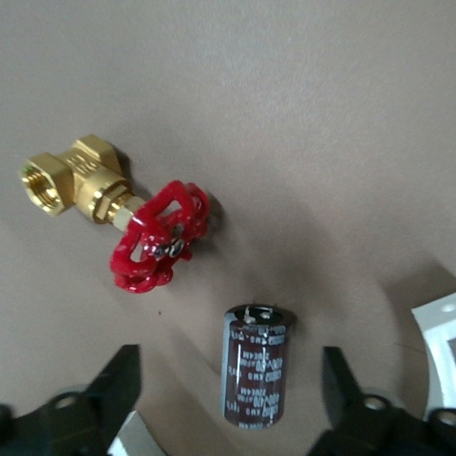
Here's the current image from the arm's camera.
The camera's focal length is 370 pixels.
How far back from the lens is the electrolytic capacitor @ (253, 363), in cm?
Estimated at 15.3 centimetres.
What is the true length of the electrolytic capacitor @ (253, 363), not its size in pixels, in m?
close to 0.053 metres
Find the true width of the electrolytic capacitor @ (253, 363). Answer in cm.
Best guess: 2.7 centimetres.
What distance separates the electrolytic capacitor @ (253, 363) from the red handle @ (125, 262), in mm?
Around 66 millimetres.
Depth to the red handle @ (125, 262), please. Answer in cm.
Estimated at 13.3 centimetres.
